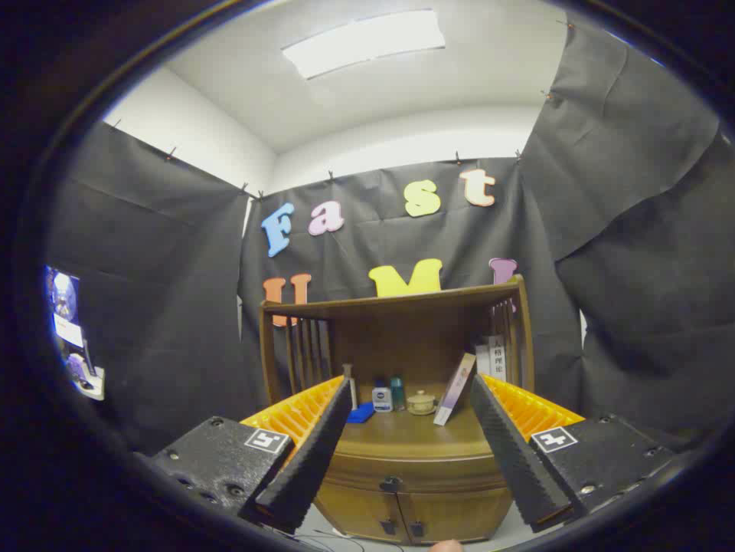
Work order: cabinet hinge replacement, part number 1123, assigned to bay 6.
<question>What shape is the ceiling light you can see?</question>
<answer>The ceiling light is rectangular.</answer>
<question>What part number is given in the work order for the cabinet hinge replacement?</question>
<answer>The part number given is 1123.</answer>
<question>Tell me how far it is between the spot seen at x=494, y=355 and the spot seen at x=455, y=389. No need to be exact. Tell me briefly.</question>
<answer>Around 14 cm.</answer>
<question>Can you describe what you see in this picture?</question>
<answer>Your two gripper fingers point toward a wooden cabinet holding books and small containers, with colourful letters on the black-draped wall behind it.</answer>
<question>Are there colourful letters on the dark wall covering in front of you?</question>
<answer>Yes, there are.</answer>
